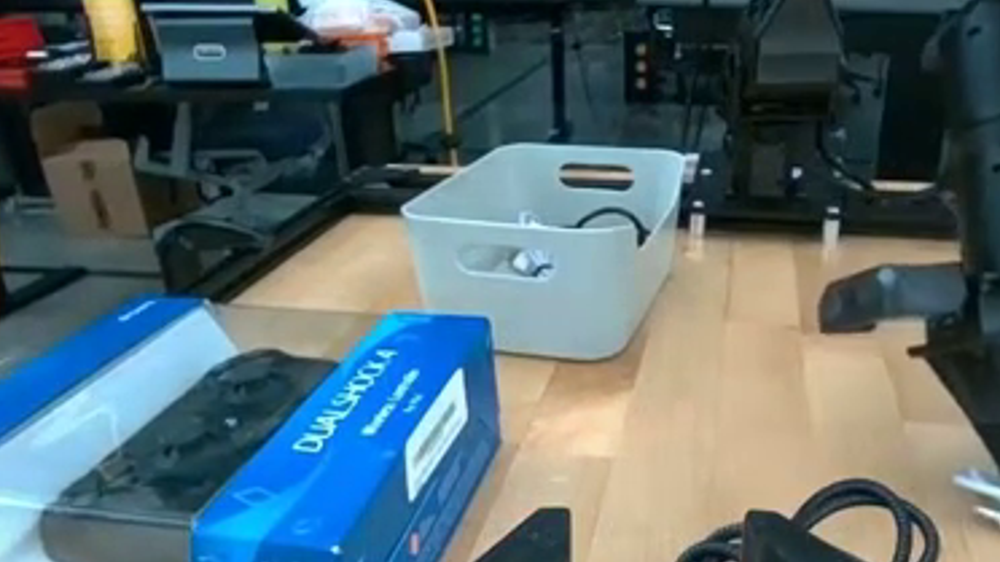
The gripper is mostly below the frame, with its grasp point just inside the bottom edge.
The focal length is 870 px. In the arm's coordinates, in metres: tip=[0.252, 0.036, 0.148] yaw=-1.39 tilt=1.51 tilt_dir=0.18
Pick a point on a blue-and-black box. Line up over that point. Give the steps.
Blue-and-black box: at (197, 482)
Spot straight below the gripper: below the image
Error right in the image ≈ -0.144 m
Error up in the image ≈ 0.175 m
Image right, in the arm's axes = (cos(yaw), sin(yaw)) = (cos(-1.39), sin(-1.39)) = (0.180, -0.984)
Image up, in the arm's axes = (-sin(yaw), cos(yaw)) = (0.984, 0.180)
Move = error right × image right + error up × image up = -0.144 × (0.180, -0.984) + 0.175 × (0.984, 0.180) = (0.146, 0.173) m
Goal = tip + move = (0.252, 0.036) + (0.146, 0.173) = (0.398, 0.209) m
Distance to move = √(0.146² + 0.173²) = 0.226 m
Lined up already (within 0.02 m)? 0.226 ≥ 0.02, so no
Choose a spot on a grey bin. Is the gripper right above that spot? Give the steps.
Grey bin: at (547, 270)
Spot straight below the gripper: below the image
Error right in the image ≈ -0.028 m
Error up in the image ≈ 0.397 m
Image right, in the arm's axes = (cos(yaw), sin(yaw)) = (cos(-1.39), sin(-1.39)) = (0.180, -0.984)
Image up, in the arm's axes = (-sin(yaw), cos(yaw)) = (0.984, 0.180)
Move = error right × image right + error up × image up = -0.028 × (0.180, -0.984) + 0.397 × (0.984, 0.180) = (0.386, 0.099) m
Goal = tip + move = (0.252, 0.036) + (0.386, 0.099) = (0.638, 0.135) m
Distance to move = √(0.386² + 0.099²) = 0.398 m
Lined up (within 0.02 m)? 0.398 ≥ 0.02, so no
